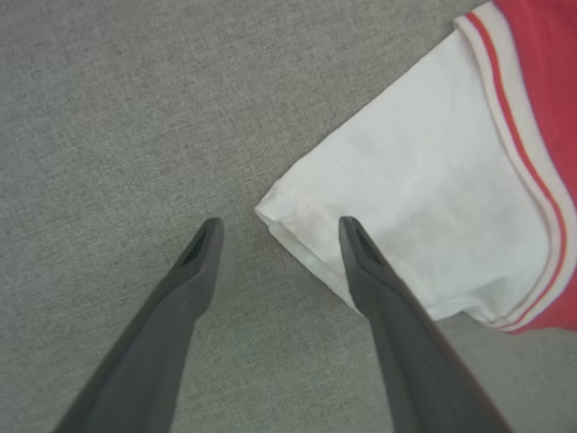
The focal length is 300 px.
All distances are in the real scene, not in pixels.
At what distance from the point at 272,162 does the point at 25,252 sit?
0.388 feet

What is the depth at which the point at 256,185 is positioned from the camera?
0.130 metres

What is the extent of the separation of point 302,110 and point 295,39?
1.20 inches

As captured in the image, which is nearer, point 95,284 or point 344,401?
point 95,284

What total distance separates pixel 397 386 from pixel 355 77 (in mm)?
118

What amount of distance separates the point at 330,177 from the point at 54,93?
12.6cm

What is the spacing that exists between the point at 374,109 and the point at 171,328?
0.385ft

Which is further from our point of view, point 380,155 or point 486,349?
point 486,349

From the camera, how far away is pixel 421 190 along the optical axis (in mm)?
139

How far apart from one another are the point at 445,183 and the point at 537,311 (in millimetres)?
81

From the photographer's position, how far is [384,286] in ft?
0.257

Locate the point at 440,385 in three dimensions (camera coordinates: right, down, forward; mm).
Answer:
(29, 32, 58)

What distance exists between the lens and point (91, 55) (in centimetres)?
11.6

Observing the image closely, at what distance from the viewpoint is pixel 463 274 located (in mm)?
145

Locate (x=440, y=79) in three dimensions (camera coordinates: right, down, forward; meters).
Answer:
(0.069, -0.062, 0.133)

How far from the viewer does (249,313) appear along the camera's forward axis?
139 mm

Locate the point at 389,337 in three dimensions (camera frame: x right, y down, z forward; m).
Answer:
(0.023, 0.028, 0.071)

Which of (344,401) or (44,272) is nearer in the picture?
(44,272)

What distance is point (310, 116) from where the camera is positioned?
0.425 feet

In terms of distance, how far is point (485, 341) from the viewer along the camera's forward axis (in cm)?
16.0

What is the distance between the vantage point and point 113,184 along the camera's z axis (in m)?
0.123
